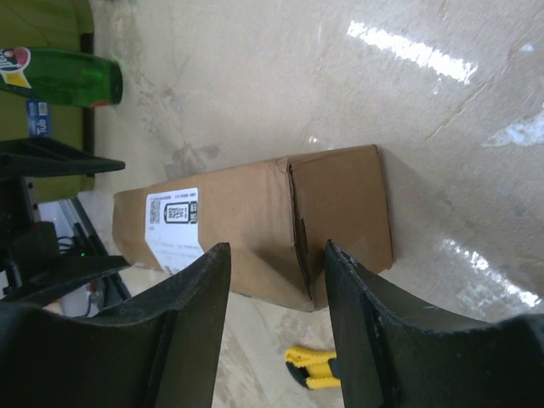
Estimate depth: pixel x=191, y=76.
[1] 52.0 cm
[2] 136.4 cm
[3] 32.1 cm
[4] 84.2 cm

[3]

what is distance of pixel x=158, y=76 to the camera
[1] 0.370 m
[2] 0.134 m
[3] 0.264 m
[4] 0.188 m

[1]

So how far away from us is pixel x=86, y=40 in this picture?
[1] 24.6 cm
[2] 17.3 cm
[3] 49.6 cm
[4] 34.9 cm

[3]

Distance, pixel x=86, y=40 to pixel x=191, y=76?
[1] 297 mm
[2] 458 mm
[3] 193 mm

[1]

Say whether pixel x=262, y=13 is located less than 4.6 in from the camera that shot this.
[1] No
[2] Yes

[1]

